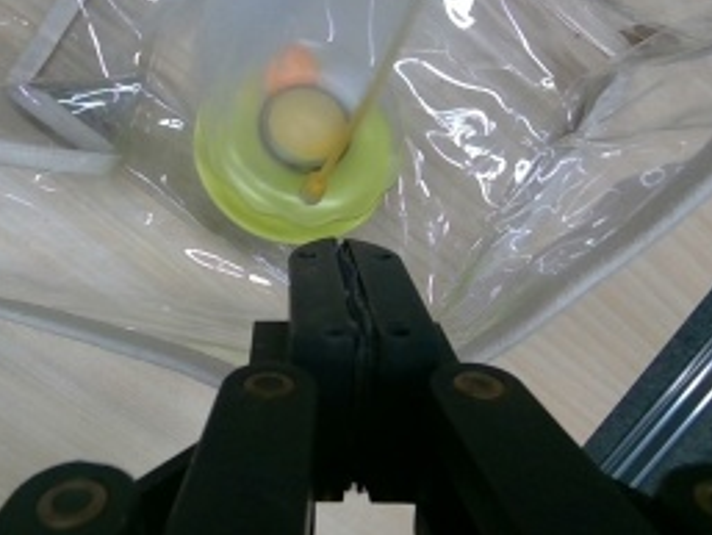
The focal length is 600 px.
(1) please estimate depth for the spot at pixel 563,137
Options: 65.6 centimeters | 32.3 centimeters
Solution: 32.3 centimeters
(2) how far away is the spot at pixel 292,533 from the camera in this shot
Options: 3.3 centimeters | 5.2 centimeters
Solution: 5.2 centimeters
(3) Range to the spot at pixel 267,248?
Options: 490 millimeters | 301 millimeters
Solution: 301 millimeters
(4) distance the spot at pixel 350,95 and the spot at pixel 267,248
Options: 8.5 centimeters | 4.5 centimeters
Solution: 8.5 centimeters
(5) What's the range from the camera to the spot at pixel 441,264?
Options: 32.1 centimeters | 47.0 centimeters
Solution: 32.1 centimeters
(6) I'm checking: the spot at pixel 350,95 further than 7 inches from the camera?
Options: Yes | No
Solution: Yes
